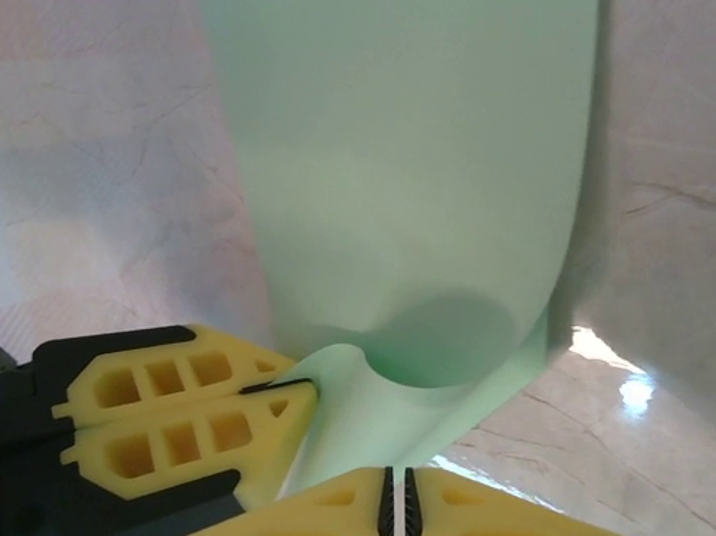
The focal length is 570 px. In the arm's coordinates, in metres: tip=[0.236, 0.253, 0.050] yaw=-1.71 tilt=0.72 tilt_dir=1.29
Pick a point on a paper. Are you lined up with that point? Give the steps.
Paper: pixel (404, 78)
Where the gripper would land if it went straight down: (522, 392)
Gap right in the image ≈ -0.031 m
Gap up in the image ≈ 0.063 m
Image right, in the arm's axes = (cos(yaw), sin(yaw)) = (cos(-1.71), sin(-1.71)) = (-0.139, -0.990)
Image up, in the arm's axes = (-sin(yaw), cos(yaw)) = (0.990, -0.139)
Move = gap right × image right + gap up × image up = -0.031 × (-0.139, -0.990) + 0.063 × (0.990, -0.139) = (0.067, 0.022) m
Target = tip + move = (0.236, 0.253) + (0.067, 0.022) = (0.303, 0.275) m
Distance to move = √(0.067² + 0.022²) = 0.071 m
Lined up (within 0.02 m)? 0.071 ≥ 0.02, so no
